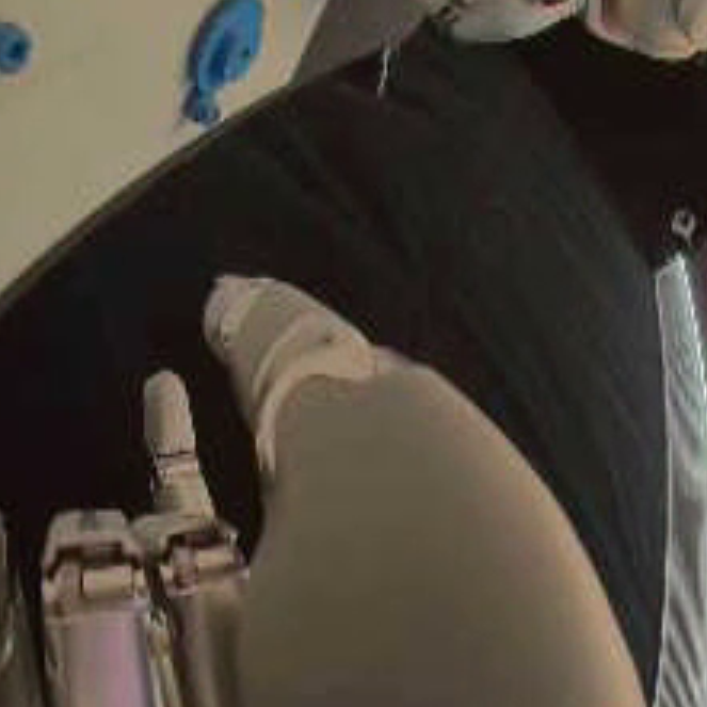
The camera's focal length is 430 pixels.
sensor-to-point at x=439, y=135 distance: 1.37 m.
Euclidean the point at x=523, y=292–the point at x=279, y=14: 1.15 m.
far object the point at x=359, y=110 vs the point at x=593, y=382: The point at x=593, y=382.
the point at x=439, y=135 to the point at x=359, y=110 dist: 0.33 m.
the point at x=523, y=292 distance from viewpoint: 1.30 m.
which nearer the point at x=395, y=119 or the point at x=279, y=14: The point at x=279, y=14.
